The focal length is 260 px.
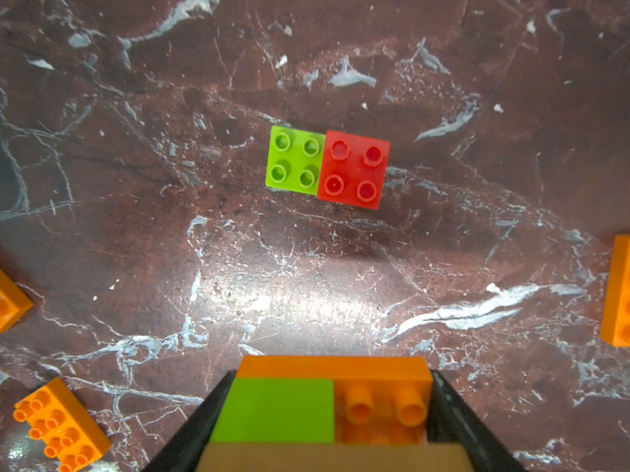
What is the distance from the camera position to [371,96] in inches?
5.87

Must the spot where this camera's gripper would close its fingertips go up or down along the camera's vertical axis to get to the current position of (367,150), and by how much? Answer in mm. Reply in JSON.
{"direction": "up", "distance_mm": 87}

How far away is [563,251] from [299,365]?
17.4cm

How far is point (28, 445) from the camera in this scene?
0.225 meters

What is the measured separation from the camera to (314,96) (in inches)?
6.00

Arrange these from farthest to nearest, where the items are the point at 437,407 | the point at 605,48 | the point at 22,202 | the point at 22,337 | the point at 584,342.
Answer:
the point at 22,337
the point at 22,202
the point at 584,342
the point at 605,48
the point at 437,407

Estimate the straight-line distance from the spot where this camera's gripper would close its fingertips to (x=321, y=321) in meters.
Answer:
0.084

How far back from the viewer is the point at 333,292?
0.175 meters

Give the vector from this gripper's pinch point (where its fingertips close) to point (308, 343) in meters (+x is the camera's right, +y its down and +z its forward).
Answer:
(-0.010, 0.019, 0.088)

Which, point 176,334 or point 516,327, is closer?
point 516,327

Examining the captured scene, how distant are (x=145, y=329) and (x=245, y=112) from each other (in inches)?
6.04

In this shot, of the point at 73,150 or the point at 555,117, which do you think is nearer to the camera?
the point at 555,117

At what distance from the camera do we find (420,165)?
153mm

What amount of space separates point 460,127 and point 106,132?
0.212 metres

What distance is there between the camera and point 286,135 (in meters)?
0.144

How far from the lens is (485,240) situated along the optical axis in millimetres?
158

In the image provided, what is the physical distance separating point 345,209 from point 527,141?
4.36 inches

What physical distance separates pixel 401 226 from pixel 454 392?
0.098 m

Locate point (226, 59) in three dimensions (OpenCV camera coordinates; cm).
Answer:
(-5.0, -9.4, 15.4)

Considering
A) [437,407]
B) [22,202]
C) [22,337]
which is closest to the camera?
[437,407]

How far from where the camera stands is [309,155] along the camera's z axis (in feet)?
0.473

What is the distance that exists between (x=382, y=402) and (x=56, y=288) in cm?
22.7

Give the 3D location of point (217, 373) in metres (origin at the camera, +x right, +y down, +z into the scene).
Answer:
(-0.069, 0.091, 0.195)

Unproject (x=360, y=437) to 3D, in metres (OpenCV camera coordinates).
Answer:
(0.015, 0.060, 0.086)

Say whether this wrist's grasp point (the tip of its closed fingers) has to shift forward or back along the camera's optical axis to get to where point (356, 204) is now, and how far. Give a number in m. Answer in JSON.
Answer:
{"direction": "forward", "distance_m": 0.038}

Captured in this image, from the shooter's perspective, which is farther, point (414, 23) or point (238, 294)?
point (238, 294)

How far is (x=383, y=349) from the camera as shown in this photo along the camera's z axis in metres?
0.179
